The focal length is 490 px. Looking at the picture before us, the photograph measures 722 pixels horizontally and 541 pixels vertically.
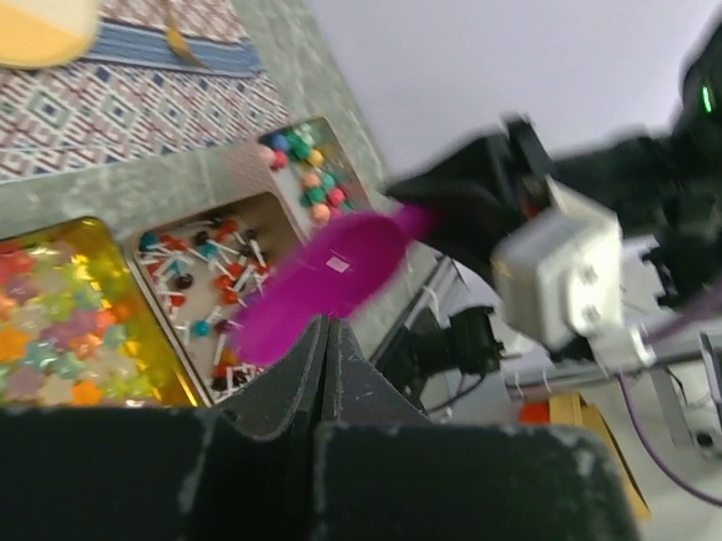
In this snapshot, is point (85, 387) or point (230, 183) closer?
point (85, 387)

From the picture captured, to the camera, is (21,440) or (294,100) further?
(294,100)

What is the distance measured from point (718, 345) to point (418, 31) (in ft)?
2.190

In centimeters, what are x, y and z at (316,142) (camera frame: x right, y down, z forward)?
(-6.0, -17.0, 64.9)

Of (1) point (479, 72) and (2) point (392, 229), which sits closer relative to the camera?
(2) point (392, 229)

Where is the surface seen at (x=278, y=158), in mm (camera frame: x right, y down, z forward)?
(-98, -132, 577)

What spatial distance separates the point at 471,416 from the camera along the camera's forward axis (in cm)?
80.5

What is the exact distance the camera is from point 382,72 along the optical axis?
0.853 meters

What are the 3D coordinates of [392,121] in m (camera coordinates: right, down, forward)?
(0.056, -0.269, 0.882)

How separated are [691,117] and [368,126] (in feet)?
2.212

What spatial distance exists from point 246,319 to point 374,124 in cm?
66.3

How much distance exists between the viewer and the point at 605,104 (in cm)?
74.7

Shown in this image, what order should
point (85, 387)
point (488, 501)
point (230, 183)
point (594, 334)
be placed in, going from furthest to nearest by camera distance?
point (230, 183)
point (85, 387)
point (594, 334)
point (488, 501)

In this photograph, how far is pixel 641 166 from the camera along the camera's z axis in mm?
253

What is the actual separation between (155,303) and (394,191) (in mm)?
185

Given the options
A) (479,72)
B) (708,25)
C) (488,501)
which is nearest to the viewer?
(488,501)

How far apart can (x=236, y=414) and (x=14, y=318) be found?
30.4cm

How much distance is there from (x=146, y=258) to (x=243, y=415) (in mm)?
355

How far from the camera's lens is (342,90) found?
31.89 inches

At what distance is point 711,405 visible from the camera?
2.786 ft

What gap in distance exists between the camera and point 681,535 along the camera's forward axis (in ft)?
2.651

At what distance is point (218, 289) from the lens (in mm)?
452

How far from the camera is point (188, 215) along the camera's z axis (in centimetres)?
41.4
